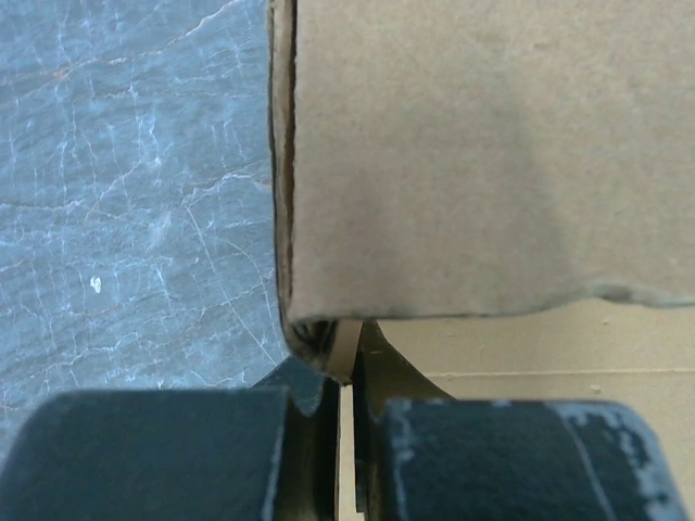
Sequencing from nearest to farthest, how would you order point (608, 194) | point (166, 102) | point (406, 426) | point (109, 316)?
point (406, 426)
point (608, 194)
point (109, 316)
point (166, 102)

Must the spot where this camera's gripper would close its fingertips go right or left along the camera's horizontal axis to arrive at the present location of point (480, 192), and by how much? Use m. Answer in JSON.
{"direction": "right", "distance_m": 0.020}

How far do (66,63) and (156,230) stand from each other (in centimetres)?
14.8

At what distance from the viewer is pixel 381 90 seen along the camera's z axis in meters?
0.062

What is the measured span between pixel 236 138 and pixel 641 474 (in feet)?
0.900

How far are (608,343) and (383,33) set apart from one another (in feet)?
0.668

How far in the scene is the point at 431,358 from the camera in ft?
0.702

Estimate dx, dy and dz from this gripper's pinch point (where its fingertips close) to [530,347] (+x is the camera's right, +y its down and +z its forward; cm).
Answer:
(9.0, 2.4, 6.2)

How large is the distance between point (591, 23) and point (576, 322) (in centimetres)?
18.1

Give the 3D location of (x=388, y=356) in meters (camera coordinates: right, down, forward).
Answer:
(0.008, 0.022, 0.098)

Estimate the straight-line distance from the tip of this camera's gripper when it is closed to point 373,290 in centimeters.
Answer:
9.2

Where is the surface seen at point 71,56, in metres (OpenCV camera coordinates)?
(-0.200, -0.144, 0.297)

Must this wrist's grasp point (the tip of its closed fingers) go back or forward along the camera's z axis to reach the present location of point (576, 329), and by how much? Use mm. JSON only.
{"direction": "forward", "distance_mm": 62}

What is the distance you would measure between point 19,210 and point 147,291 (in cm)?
11.0

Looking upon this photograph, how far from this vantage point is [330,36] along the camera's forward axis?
0.063m

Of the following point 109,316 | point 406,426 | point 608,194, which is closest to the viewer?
point 406,426

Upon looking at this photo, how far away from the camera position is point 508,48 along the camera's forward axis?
6.2 cm

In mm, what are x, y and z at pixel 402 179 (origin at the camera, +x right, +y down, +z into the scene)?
(7, -12, 61)

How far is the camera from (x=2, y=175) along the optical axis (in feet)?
0.923

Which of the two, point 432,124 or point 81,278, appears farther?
point 81,278

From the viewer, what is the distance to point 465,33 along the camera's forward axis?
0.063 m

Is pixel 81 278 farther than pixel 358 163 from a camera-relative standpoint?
Yes

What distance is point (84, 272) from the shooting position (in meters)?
0.260

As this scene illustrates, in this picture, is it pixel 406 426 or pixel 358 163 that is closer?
pixel 406 426

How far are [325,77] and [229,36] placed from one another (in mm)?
270

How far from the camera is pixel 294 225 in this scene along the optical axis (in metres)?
0.060

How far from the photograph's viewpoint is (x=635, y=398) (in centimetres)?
20.4
